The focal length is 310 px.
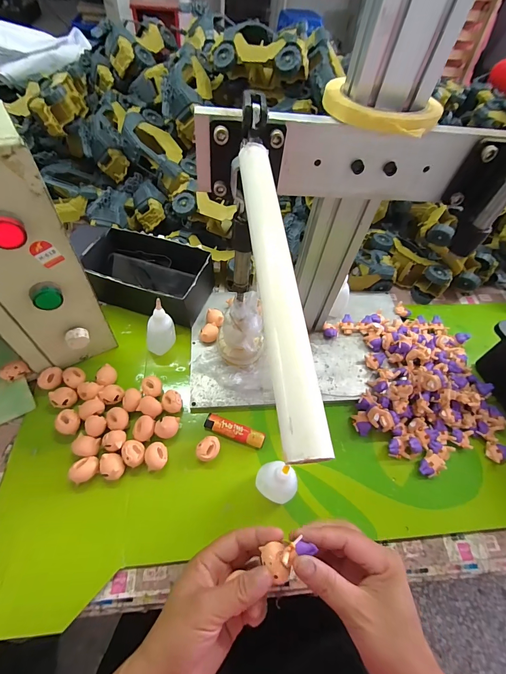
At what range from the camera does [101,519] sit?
33.6 centimetres

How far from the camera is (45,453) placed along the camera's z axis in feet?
1.214

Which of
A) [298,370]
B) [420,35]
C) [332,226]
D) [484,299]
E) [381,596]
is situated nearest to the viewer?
[298,370]

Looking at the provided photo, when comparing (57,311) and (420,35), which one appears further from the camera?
(57,311)

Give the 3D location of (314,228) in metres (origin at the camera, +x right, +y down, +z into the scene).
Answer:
(0.067, -0.117, 0.335)

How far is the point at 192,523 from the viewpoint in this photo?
0.352 m

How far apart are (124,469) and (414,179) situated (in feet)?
1.406

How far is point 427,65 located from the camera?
8.85 inches

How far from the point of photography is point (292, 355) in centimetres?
13.7

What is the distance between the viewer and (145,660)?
23.2cm

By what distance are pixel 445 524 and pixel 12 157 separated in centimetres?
56.7

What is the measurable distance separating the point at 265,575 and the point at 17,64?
91.2 cm

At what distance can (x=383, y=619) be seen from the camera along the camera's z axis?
23.3cm

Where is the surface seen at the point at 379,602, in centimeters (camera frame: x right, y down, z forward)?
(9.8, 20.5, 24.0)

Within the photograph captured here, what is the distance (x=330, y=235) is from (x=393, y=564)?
0.315m

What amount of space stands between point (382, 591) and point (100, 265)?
54.1 cm

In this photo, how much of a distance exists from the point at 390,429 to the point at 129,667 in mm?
354

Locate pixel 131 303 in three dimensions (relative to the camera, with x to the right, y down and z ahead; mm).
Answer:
(-213, -59, 542)

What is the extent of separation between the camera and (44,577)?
0.307 meters

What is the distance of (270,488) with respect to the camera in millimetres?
325

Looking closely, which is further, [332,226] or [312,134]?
[332,226]

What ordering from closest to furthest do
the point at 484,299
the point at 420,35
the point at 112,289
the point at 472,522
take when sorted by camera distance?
the point at 420,35, the point at 472,522, the point at 112,289, the point at 484,299

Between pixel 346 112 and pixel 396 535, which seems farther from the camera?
pixel 396 535
